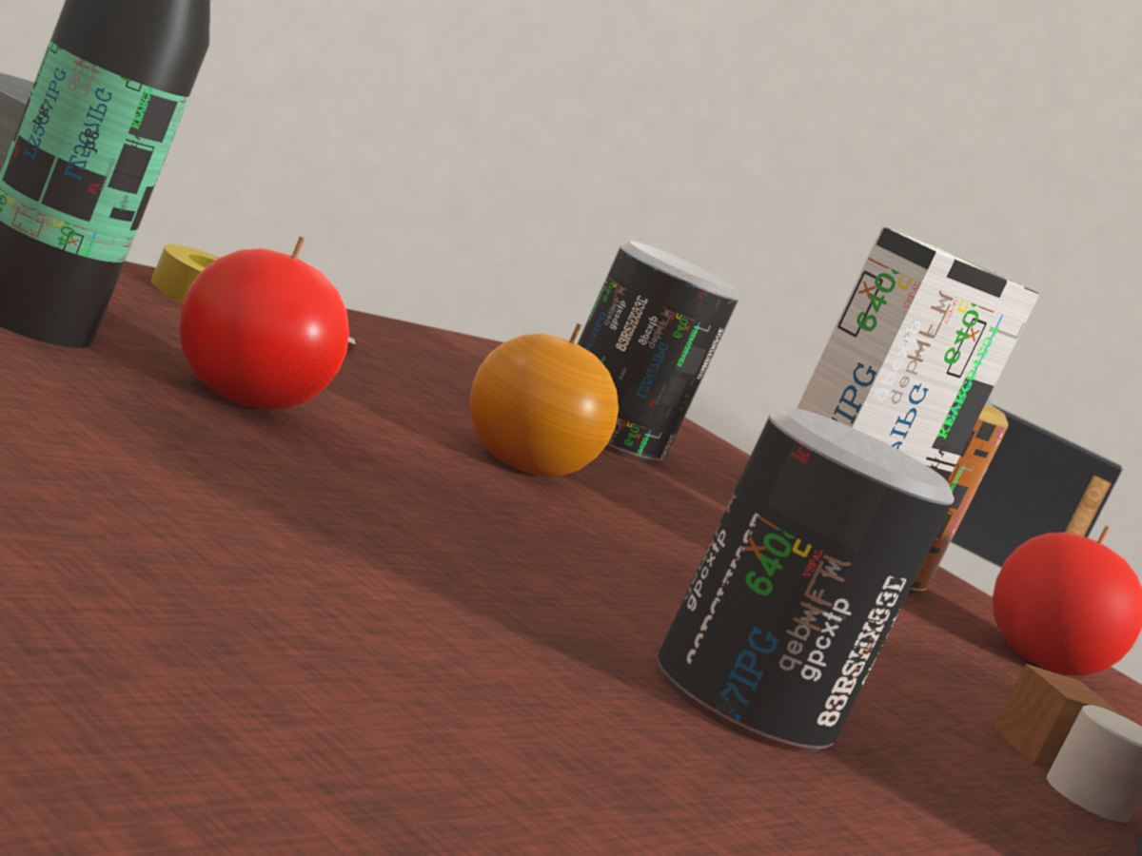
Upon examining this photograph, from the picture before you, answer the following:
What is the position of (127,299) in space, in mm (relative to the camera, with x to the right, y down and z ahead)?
(-216, -63, 913)

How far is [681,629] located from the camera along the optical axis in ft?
2.271

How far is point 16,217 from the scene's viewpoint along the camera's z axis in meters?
0.765

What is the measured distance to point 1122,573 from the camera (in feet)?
3.187

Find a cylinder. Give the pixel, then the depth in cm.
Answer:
(1100, 765), 76.9 cm

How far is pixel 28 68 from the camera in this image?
3.228 meters

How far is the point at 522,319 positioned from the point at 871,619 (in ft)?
10.163

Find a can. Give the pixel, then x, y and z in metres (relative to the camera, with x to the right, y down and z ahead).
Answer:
(802, 580), at (0.082, 0.054, 0.662)

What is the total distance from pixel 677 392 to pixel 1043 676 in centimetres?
30.4

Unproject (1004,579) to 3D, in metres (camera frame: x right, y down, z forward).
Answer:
(0.229, 0.080, 0.989)

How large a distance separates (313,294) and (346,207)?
2777 millimetres

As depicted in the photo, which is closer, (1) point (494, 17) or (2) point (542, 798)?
(2) point (542, 798)

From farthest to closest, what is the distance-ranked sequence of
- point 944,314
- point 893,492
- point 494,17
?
point 494,17, point 944,314, point 893,492

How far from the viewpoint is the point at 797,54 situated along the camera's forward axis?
12.374 ft

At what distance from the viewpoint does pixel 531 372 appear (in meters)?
0.888

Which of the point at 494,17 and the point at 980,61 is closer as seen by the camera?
the point at 494,17

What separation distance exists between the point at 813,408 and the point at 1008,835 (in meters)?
0.279

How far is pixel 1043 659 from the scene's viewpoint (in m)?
0.977

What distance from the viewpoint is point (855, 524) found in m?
0.657
